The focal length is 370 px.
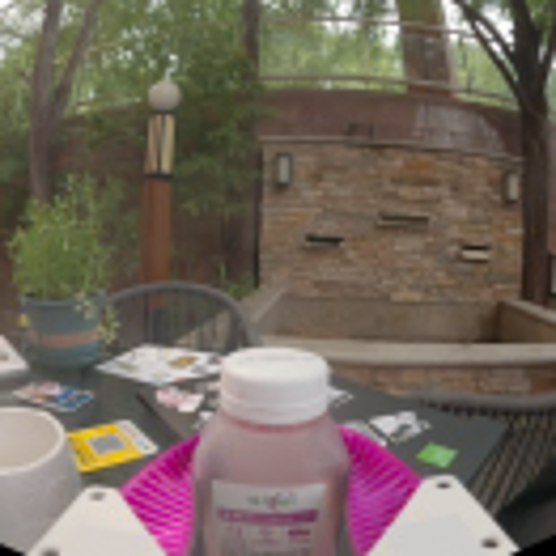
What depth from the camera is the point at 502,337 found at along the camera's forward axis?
2.90m

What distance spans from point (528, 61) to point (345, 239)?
2618 millimetres

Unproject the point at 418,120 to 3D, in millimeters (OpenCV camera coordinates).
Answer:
(1250, -1402, 2929)

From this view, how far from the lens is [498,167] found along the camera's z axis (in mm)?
2881

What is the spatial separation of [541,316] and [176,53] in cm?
361.1

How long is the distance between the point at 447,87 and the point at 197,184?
243.2cm

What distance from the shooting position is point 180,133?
269.9 cm

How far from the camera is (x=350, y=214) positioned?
3094 millimetres

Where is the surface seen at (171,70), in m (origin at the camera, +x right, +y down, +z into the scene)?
(-0.852, -1.701, 2.591)

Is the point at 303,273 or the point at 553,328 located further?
the point at 303,273

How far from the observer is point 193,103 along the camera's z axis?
267.2 centimetres

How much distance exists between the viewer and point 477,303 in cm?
304.9

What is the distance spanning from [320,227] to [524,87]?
2.46 m

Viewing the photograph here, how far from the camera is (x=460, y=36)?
8.882 ft

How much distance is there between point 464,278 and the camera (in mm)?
3041

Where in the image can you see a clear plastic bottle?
(269, 494)

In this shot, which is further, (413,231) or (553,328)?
(413,231)
